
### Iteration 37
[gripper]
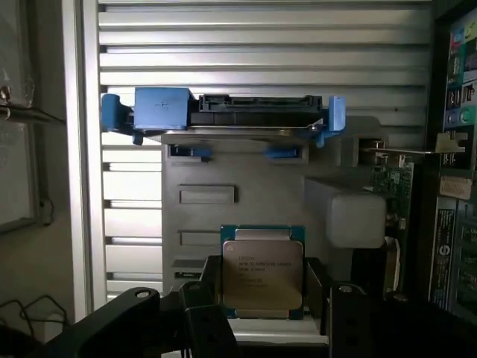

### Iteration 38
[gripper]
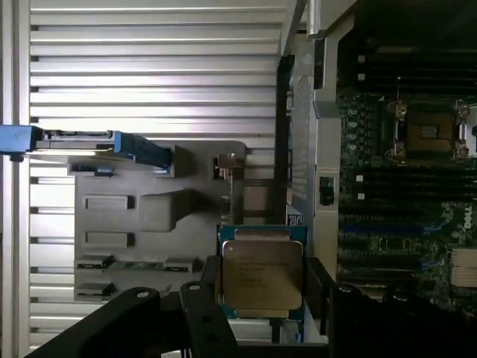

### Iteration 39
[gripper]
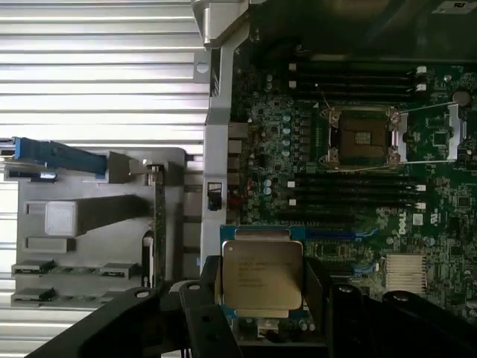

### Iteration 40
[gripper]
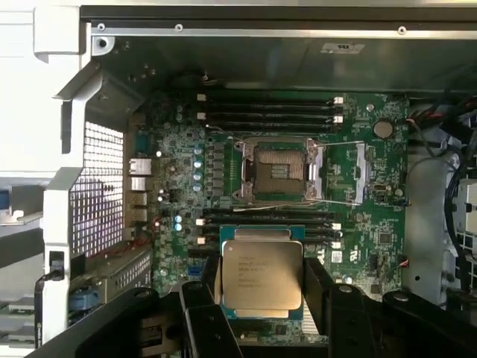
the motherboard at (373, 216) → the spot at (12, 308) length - 0.435 metres
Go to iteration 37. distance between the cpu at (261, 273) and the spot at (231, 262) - 0.015 metres
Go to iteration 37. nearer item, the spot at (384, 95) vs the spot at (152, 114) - the spot at (152, 114)
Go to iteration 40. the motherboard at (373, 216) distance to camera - 0.333 metres
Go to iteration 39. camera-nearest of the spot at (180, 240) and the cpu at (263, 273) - the cpu at (263, 273)
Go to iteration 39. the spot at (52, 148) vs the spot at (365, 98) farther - the spot at (365, 98)
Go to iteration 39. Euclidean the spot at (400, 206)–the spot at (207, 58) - 0.280 metres
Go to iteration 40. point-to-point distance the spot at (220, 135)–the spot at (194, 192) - 0.073 metres
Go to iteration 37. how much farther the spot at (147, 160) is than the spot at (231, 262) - 0.162 metres
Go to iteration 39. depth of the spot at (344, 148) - 0.352 metres
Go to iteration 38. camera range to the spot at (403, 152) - 0.345 metres
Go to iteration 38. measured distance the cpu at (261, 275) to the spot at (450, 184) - 0.317 metres
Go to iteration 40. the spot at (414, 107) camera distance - 0.342 metres
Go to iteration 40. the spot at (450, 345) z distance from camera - 0.076 metres
